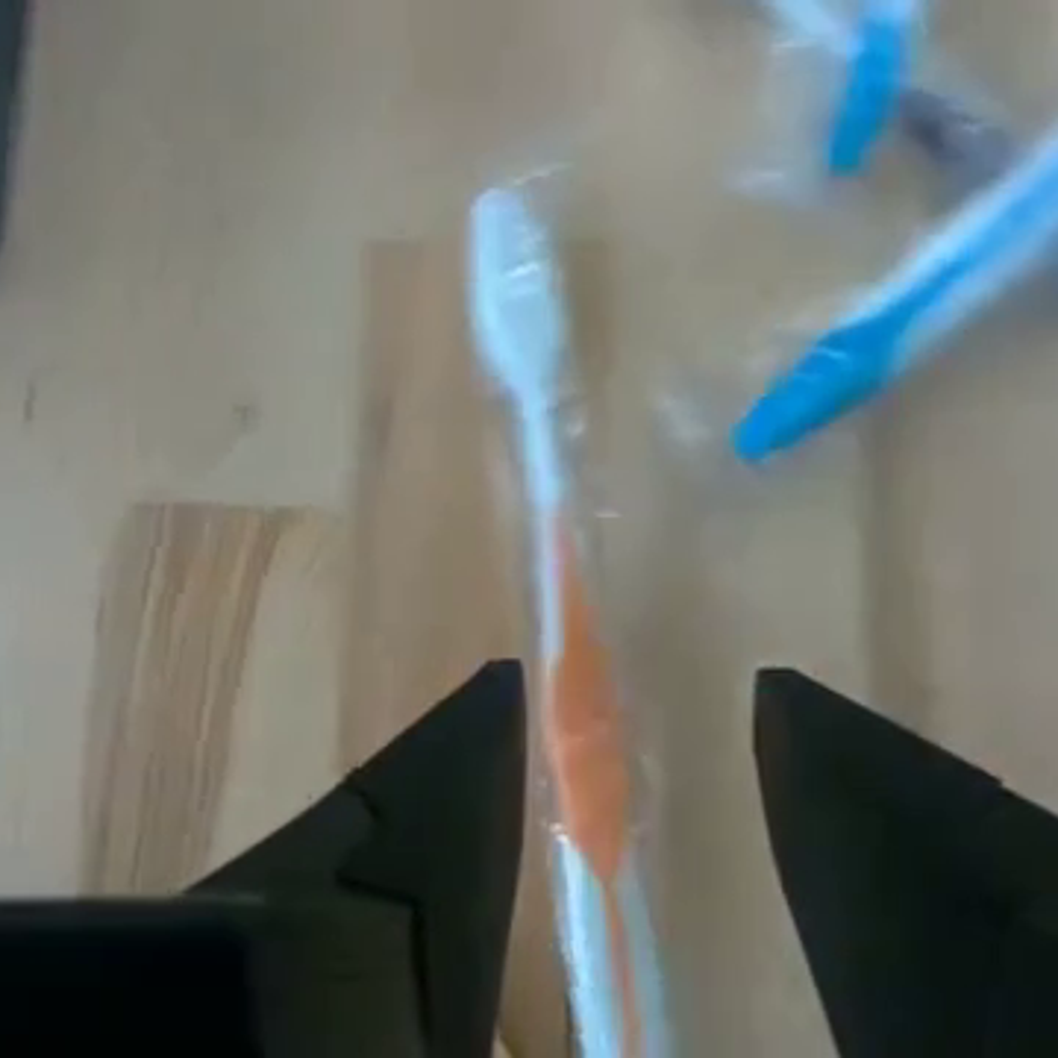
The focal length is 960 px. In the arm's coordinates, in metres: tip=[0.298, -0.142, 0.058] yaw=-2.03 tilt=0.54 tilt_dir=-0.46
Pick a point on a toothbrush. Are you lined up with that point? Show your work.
Toothbrush: pixel (988, 248)
Where the gripper would land: (620, 707)
Offset right in the image ~ 0.057 m
Offset up in the image ~ 0.070 m
Image right, in the arm's axes = (cos(yaw), sin(yaw)) = (cos(-2.03), sin(-2.03)) = (-0.443, -0.896)
Image up, in the arm's axes = (-sin(yaw), cos(yaw)) = (0.896, -0.443)
Move = offset right * image right + offset up * image up = 0.057 * (-0.443, -0.896) + 0.070 * (0.896, -0.443) = (0.037, -0.082) m
New position = tip + move = (0.298, -0.142) + (0.037, -0.082) = (0.335, -0.224) m
Distance to move = sqrt(0.037**2 + (-0.082)**2) = 0.090 m
Lined up (within 0.02 m)? 0.090 >= 0.02, so no
